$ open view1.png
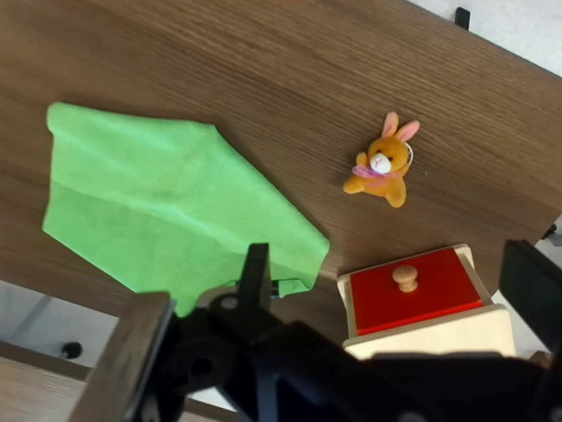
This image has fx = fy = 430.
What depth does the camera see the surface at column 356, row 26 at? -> 36.8 centimetres
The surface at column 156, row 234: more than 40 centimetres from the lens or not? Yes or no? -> Yes
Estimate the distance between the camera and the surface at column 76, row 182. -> 47.4 centimetres
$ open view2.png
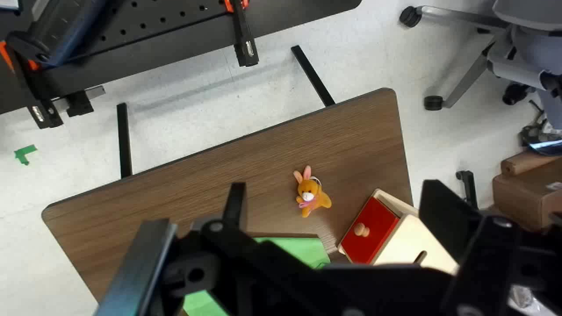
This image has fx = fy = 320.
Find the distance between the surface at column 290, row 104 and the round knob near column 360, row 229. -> 80.3 centimetres
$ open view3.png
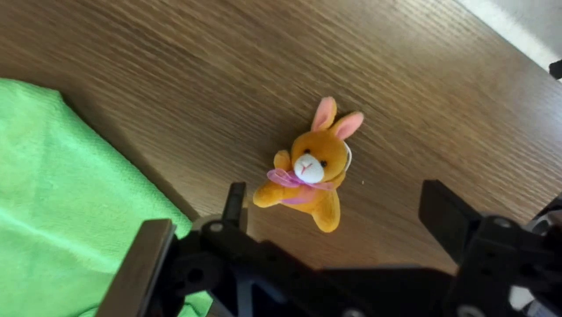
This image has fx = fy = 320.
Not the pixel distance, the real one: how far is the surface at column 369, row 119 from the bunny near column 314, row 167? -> 5.8 centimetres
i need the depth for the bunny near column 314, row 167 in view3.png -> 20.0 centimetres
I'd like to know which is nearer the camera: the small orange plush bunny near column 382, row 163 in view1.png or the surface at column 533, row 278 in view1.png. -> The surface at column 533, row 278 in view1.png
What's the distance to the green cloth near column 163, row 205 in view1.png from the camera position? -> 46.8 centimetres
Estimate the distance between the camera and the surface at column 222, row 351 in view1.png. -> 11.4 centimetres
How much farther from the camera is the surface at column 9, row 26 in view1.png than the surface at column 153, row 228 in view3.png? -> 29.8 centimetres
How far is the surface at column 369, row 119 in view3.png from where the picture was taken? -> 22.6 centimetres
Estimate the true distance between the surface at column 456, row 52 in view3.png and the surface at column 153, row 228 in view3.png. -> 20.8 centimetres
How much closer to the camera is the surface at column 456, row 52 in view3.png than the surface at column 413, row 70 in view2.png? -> 118.2 centimetres
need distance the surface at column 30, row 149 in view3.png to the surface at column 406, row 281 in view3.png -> 23.7 centimetres
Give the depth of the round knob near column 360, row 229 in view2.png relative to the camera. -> 61.3 centimetres
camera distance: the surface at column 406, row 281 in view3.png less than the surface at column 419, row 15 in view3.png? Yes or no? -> Yes
